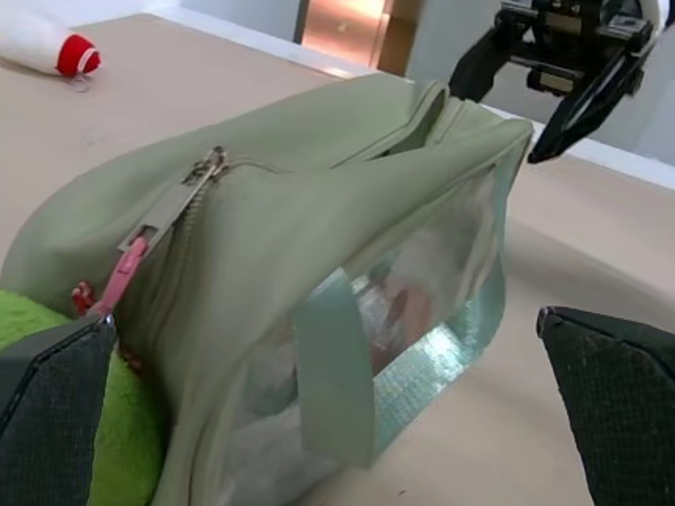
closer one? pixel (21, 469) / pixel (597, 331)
Pixel (21, 469).
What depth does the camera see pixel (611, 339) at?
0.086 m.
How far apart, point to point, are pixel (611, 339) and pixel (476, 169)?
0.160 m.
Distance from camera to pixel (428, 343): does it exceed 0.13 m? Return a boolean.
True
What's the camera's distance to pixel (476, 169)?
0.239 m.
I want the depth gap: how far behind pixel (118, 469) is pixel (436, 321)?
0.140 m.
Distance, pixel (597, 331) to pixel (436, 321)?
0.187 m.
